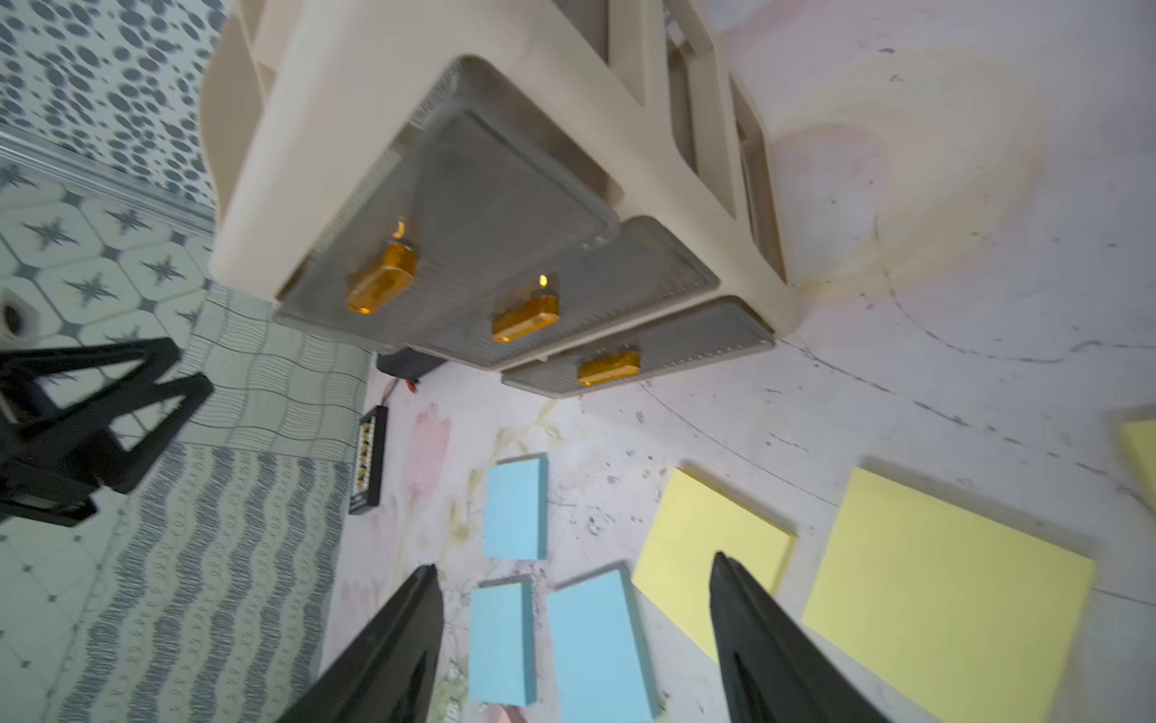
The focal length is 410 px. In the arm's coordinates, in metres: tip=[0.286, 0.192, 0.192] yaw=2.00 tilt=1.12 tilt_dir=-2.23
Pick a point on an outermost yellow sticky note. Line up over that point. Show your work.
Outermost yellow sticky note: pixel (945, 598)
Going straight down, the gripper lands at: (813, 579)
Offset right in the picture ~ 0.052 m
Offset up in the picture ~ -0.006 m
Picture right, in the arm's axes = (cos(yaw), sin(yaw)) = (cos(2.00), sin(2.00)) = (-0.416, 0.909)
Picture up, in the arm's axes = (-sin(yaw), cos(yaw)) = (-0.909, -0.416)
Move = offset right * picture right + offset up * picture up = 0.052 * (-0.416, 0.909) + (-0.006) * (-0.909, -0.416) = (-0.016, 0.050) m
Target = tip + move = (0.286, 0.192) + (-0.016, 0.050) = (0.270, 0.242) m
Distance to move = sqrt((-0.016)**2 + 0.050**2) = 0.052 m
Lined up before moving (within 0.02 m)? 0.052 >= 0.02, so no
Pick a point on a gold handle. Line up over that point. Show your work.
Gold handle: pixel (612, 367)
Going straight down, the gripper lands at: (813, 579)
Offset right in the picture ~ -0.071 m
Offset up in the picture ~ 0.109 m
Picture right, in the arm's axes = (cos(yaw), sin(yaw)) = (cos(2.00), sin(2.00)) = (-0.416, 0.909)
Picture up, in the arm's axes = (-sin(yaw), cos(yaw)) = (-0.909, -0.416)
Move = offset right * picture right + offset up * picture up = -0.071 * (-0.416, 0.909) + 0.109 * (-0.909, -0.416) = (-0.070, -0.110) m
Target = tip + move = (0.286, 0.192) + (-0.070, -0.110) = (0.216, 0.082) m
Distance to move = sqrt((-0.070)**2 + (-0.110)**2) = 0.130 m
Lined up before moving (within 0.02 m)? 0.130 >= 0.02, so no
